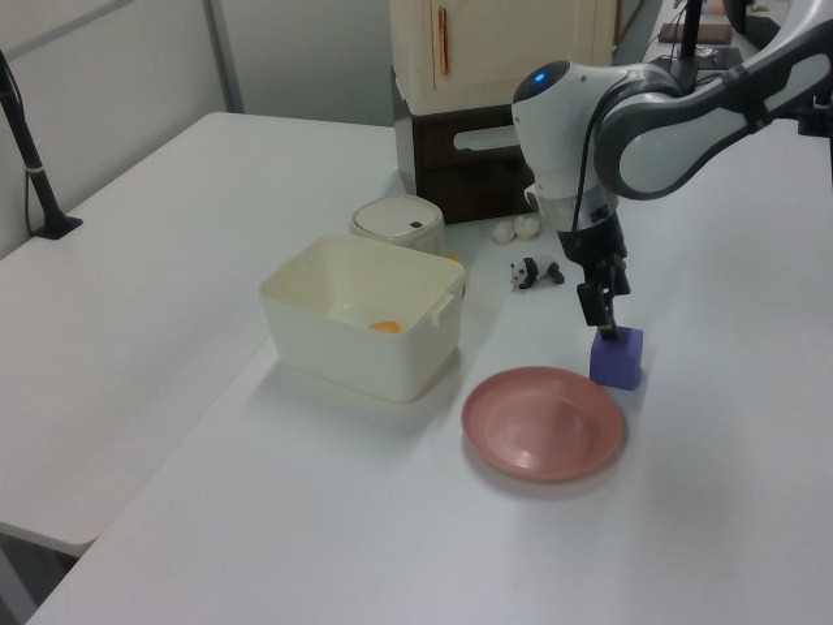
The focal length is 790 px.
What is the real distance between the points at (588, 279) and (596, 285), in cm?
2.3
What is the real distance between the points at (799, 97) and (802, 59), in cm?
3.6
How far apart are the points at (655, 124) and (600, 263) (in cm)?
23.8
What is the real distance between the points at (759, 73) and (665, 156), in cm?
11.0
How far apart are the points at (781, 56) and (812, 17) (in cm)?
4.6
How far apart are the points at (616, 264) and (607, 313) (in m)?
0.084
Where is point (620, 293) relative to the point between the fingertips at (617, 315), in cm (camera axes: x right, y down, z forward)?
1.1, -3.0, 3.0
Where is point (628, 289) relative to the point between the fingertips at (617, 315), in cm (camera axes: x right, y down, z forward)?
1.9, -3.5, 2.1
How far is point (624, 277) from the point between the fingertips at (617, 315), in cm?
5.2
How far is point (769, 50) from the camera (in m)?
0.741
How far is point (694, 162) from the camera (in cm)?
77.9
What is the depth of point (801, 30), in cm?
73.1
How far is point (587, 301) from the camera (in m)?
0.960
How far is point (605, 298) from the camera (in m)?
0.982
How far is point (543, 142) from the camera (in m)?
0.864
